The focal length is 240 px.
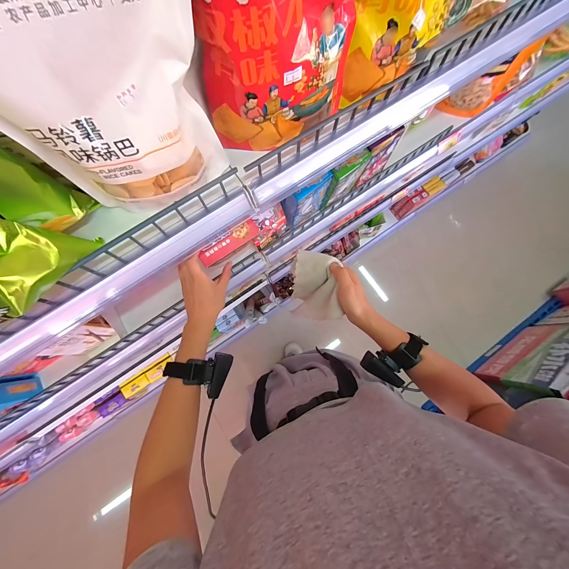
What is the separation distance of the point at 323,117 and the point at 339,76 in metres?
0.045

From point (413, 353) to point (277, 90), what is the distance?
0.389 m

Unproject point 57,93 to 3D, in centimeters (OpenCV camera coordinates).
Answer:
(-16.4, -13.8, 17.5)

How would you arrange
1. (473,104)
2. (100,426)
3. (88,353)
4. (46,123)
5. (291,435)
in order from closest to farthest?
(46,123)
(291,435)
(88,353)
(473,104)
(100,426)

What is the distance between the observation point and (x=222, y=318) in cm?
101.3

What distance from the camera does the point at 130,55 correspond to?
16.9cm

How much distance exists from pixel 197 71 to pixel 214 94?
24 millimetres

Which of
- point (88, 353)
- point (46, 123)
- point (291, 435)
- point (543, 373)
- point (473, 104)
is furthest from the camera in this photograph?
point (543, 373)

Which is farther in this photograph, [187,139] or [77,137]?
[187,139]

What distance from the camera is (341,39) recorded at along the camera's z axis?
0.827 feet

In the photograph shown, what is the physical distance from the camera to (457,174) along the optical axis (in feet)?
3.940

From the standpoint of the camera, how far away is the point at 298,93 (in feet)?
0.871

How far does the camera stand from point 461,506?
0.164m

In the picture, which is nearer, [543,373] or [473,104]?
[473,104]

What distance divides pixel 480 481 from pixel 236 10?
1.286ft

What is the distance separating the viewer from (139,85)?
18.5 centimetres

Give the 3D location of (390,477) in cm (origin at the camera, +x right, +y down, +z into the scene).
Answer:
(8.7, 15.8, 19.8)

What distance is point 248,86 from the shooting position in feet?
0.780

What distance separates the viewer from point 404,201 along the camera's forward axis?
120.2 cm

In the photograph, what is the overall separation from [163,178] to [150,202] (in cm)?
4.3

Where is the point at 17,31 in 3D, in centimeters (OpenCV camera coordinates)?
(-16.4, -15.6, 14.9)

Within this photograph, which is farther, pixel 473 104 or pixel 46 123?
pixel 473 104

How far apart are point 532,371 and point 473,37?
121.6 cm
